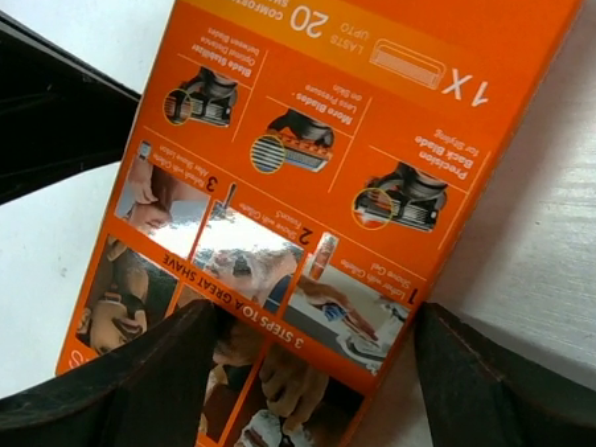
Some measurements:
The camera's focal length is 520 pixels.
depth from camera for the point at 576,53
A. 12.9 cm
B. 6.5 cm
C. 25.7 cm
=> A.
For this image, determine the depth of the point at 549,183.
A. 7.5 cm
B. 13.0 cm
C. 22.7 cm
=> B.
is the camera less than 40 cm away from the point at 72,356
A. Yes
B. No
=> A.
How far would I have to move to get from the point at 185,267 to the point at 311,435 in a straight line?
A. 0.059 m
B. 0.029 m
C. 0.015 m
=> A.
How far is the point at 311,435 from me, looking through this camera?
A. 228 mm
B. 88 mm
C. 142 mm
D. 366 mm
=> C.
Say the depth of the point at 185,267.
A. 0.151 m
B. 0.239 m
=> A.
